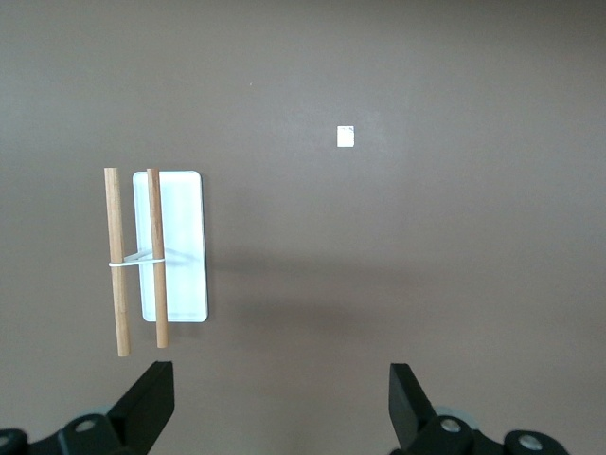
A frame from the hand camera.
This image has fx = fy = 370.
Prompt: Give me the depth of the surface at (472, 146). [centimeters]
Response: It's roughly 53.7 centimeters from the lens.

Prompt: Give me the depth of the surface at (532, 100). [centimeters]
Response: It's roughly 52.5 centimeters from the lens.

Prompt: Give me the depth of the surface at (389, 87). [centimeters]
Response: It's roughly 53.3 centimeters from the lens.

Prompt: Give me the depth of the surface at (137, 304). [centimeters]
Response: It's roughly 59.3 centimeters from the lens.

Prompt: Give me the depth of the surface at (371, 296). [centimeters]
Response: It's roughly 57.3 centimeters from the lens.

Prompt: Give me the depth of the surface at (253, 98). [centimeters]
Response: It's roughly 54.4 centimeters from the lens.

